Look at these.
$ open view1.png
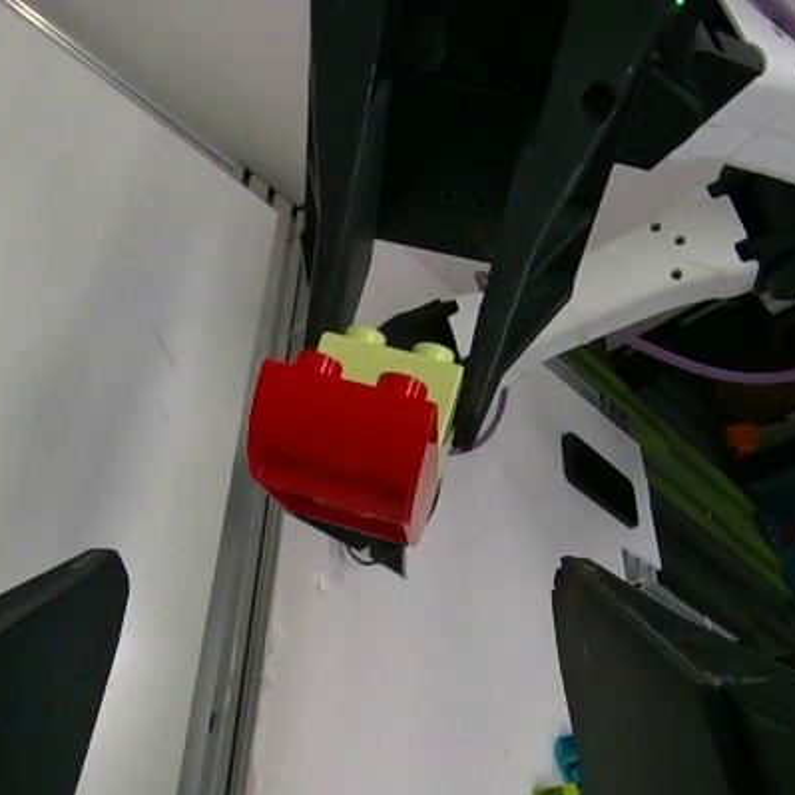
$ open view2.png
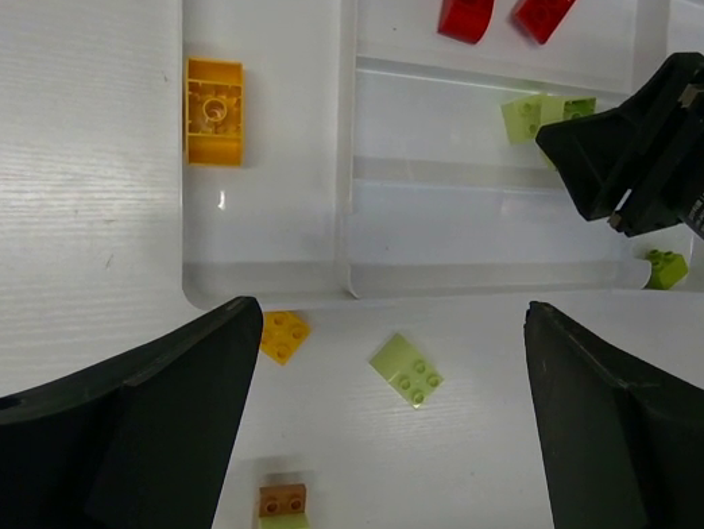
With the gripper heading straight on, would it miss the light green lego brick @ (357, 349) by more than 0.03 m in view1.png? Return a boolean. false
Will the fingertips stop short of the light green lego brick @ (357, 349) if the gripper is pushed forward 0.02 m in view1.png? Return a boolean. true
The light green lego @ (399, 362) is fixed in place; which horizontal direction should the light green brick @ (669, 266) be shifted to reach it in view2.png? left
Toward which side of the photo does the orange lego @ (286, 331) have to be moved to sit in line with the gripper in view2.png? right
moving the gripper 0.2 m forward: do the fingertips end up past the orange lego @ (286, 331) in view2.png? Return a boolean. true
